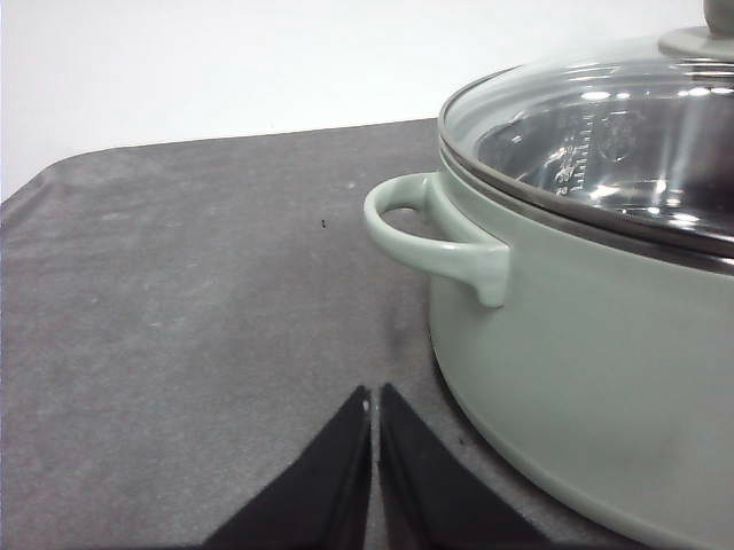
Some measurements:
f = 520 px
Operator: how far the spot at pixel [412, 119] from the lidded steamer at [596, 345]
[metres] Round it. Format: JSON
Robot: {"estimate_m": 0.61}
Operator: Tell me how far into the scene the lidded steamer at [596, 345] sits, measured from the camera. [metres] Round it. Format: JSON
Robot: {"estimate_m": 0.16}
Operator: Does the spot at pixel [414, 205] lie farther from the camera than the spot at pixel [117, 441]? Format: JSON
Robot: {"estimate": false}
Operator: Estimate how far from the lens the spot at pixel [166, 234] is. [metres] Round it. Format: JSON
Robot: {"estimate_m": 0.48}
